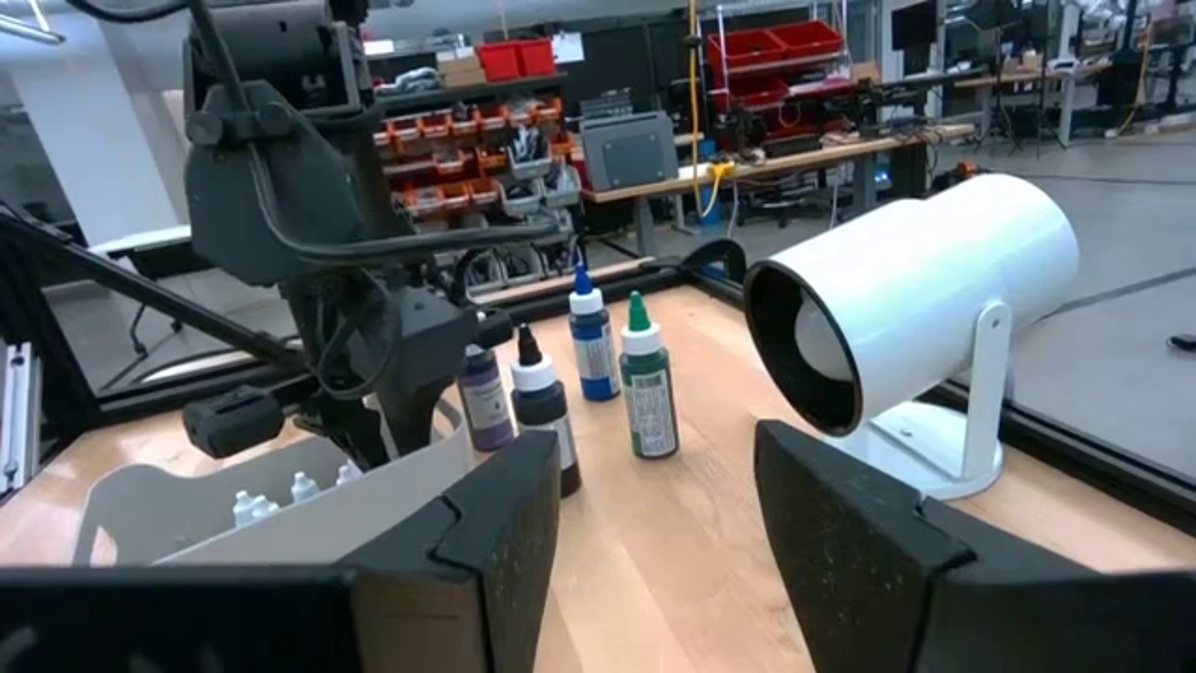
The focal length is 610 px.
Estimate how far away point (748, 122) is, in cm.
276.9
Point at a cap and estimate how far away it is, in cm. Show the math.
Position in the image: (641, 333)
Edges: (642, 303), (642, 354)
Size in the image = 354 - 303 = 51 px
True size ≈ 3.4 cm
Depth = focal length · true size / size in the image = 610 · 3.4 / 51 = 40.7 cm
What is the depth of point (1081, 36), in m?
3.951
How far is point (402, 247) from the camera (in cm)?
26.3
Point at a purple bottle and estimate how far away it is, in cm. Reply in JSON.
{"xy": [479, 382], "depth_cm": 46.5}
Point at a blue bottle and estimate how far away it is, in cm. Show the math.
Position in the image: (587, 309)
Edges: (579, 264), (603, 398)
Size in the image = √((603 - 579)² + (398 - 264)²) = 136 px
True size ≈ 11.8 cm
Depth = focal length · true size / size in the image = 610 · 11.8 / 136 = 52.9 cm
